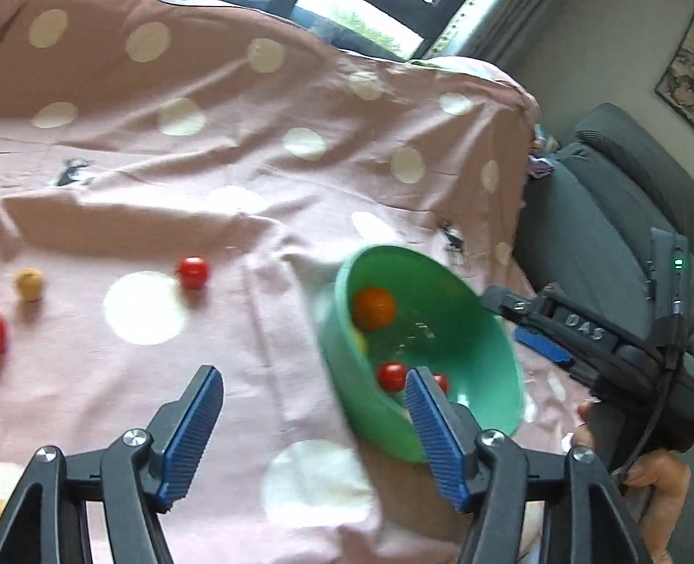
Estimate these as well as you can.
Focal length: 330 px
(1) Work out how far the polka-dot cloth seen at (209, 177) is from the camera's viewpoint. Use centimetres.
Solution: Approximately 36.9 centimetres.
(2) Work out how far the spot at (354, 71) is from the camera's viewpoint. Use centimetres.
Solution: Approximately 54.7 centimetres.
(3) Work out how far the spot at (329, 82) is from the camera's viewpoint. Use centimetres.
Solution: Approximately 53.0 centimetres.
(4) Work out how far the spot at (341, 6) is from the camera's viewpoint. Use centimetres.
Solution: Approximately 97.4 centimetres.
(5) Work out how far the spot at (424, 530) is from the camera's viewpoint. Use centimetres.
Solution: Approximately 20.7 centimetres.
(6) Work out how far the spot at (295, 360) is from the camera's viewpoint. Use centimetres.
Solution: Approximately 23.8 centimetres.
